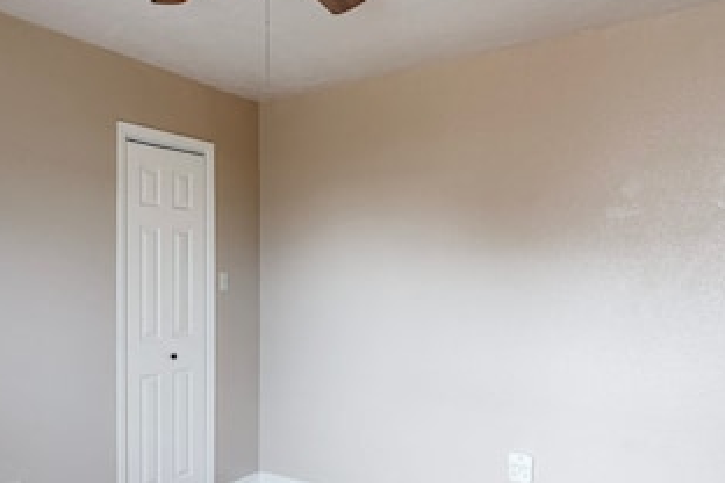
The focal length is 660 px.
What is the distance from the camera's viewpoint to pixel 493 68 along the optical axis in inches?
141

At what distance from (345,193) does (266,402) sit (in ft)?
4.70

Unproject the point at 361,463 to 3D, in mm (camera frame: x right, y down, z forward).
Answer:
(-31, 1294, 3842)

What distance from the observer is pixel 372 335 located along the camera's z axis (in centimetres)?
385

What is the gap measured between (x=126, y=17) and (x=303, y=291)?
1.94m

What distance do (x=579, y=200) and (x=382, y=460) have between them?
174cm

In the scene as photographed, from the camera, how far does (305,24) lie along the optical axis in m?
3.03

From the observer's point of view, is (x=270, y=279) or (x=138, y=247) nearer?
(x=138, y=247)

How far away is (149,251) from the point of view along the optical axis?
3414 mm

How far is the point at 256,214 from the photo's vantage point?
424 cm

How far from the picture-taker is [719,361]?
10.1 ft

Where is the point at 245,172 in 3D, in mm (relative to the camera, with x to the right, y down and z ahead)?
(-769, -434, 4157)

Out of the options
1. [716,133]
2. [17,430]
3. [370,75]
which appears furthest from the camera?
[370,75]

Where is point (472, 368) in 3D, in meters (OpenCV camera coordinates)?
(0.54, 0.66, 3.57)

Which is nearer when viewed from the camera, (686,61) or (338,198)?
(686,61)

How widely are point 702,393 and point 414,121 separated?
1863mm

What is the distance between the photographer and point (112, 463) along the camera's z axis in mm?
3076

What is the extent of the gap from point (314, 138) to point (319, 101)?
225mm

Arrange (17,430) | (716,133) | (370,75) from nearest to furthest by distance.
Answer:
(17,430)
(716,133)
(370,75)

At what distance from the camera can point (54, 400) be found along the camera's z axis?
279cm

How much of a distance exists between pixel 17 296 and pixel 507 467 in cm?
252

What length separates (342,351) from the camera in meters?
3.94

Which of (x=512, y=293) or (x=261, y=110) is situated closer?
(x=512, y=293)
